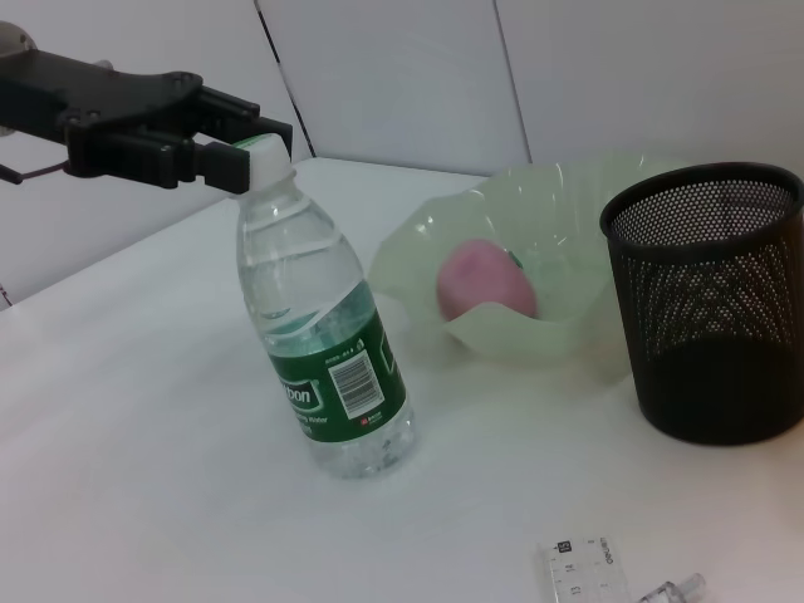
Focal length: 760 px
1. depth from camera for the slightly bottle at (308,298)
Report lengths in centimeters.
35.0 centimeters
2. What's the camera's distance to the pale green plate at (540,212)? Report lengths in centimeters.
55.3 centimeters
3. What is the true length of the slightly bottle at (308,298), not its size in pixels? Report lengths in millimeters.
177 millimeters
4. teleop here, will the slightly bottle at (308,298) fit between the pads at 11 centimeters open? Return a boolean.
true
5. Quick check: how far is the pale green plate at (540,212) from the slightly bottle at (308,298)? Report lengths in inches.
10.1 inches
